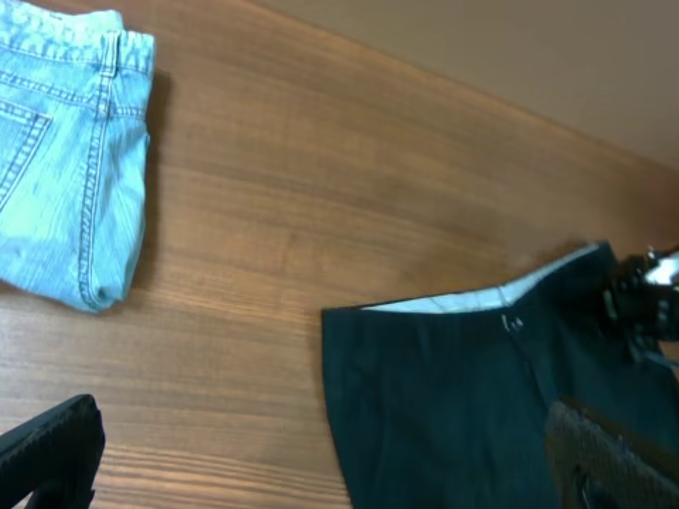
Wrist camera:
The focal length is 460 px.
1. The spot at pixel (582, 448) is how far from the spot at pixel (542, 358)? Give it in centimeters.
50.7 cm
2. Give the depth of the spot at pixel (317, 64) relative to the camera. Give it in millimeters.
555 mm
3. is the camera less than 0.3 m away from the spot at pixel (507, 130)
Nope
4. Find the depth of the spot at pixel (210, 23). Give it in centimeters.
51.6 cm
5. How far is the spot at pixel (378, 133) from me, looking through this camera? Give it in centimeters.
55.7 cm
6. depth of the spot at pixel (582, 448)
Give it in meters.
0.084 m
